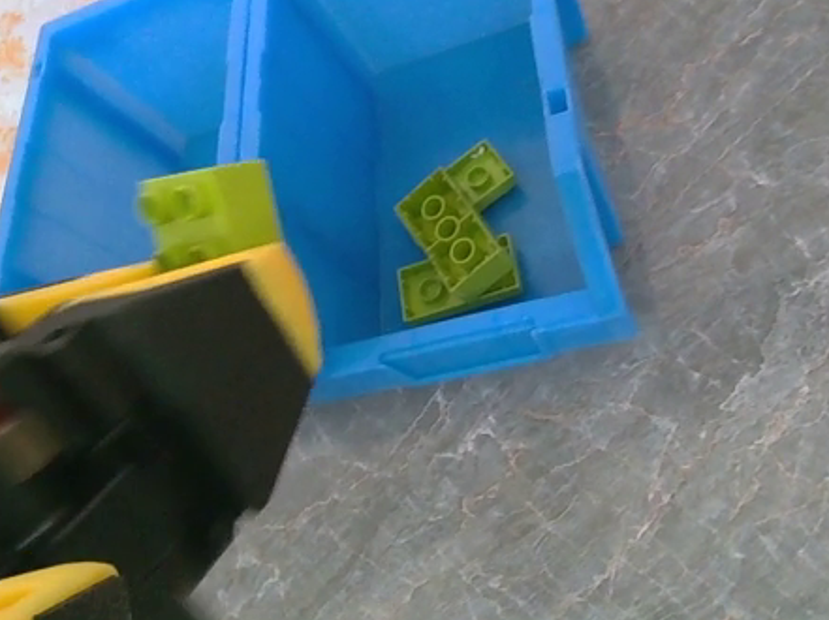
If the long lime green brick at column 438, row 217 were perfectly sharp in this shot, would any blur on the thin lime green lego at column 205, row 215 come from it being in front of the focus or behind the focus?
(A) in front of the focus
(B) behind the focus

A

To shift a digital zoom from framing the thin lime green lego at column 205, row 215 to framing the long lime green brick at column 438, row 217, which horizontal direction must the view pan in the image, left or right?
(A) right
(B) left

A

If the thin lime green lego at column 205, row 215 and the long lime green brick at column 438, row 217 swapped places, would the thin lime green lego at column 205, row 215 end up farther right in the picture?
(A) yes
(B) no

A

